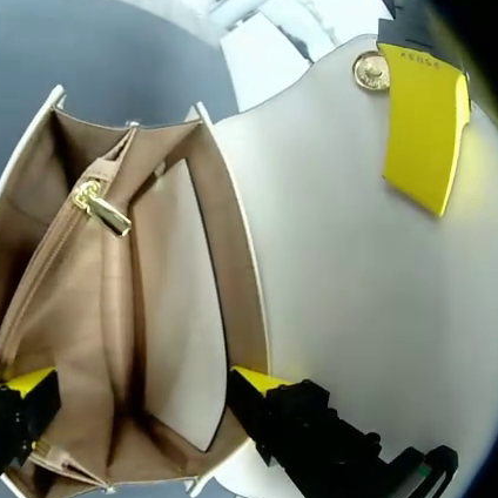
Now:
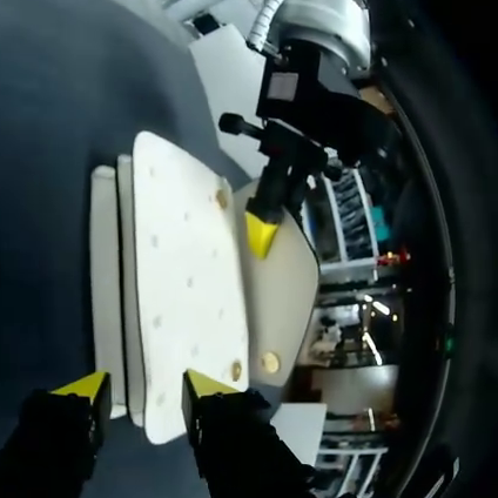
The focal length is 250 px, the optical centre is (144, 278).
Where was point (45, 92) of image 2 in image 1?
[9, 103]
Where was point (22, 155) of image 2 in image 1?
out of view
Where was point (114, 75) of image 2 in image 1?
[99, 74]
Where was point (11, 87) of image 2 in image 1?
out of view
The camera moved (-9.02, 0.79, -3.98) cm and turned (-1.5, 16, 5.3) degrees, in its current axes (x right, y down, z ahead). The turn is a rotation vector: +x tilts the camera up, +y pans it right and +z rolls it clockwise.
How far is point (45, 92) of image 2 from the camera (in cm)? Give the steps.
Match in image 1: (9, 103)
Lens distortion: too large to triangulate
Depth by eye: about 15.1 cm
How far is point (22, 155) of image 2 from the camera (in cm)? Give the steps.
Match in image 1: out of view, so can't triangulate
Depth by eye: about 13.9 cm
